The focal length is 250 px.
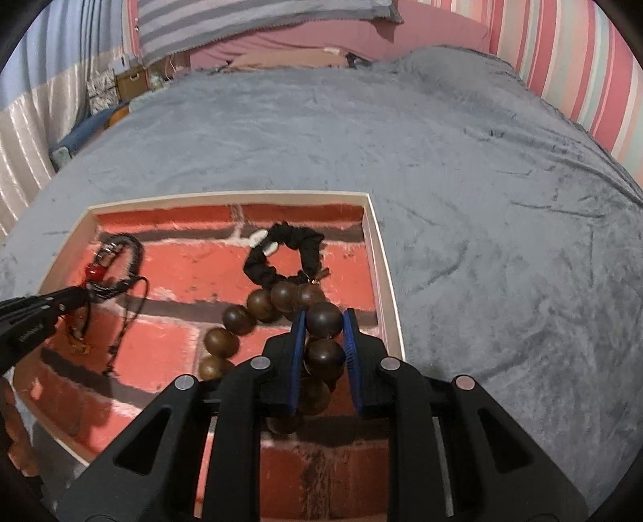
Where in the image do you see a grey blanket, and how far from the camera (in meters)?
[482, 201], 0.268 meters

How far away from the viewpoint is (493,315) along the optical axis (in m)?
0.167

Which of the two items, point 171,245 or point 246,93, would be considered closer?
point 171,245

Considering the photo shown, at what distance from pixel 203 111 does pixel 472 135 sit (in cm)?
63.6

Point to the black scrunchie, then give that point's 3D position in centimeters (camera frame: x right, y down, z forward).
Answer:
(293, 249), at (-2.3, -0.5, 20.8)

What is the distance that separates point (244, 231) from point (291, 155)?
0.150 m

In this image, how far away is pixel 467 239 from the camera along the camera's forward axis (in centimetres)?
22.5

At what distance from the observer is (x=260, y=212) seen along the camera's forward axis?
0.735 ft

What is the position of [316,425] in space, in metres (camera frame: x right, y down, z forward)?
(-0.003, 0.100, 0.122)

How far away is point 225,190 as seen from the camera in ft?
0.873

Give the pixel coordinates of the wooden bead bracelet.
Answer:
[257,309]

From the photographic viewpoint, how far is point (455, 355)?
15.0 centimetres

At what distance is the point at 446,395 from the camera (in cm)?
6.2

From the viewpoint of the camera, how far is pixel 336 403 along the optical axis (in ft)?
0.431

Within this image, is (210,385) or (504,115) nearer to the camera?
(210,385)

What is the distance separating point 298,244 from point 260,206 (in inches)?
2.13

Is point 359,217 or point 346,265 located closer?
point 346,265

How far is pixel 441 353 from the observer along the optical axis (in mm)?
153

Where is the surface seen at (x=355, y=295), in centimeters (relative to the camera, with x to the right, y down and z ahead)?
(2.5, 2.9, 18.3)

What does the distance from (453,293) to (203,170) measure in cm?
32.8
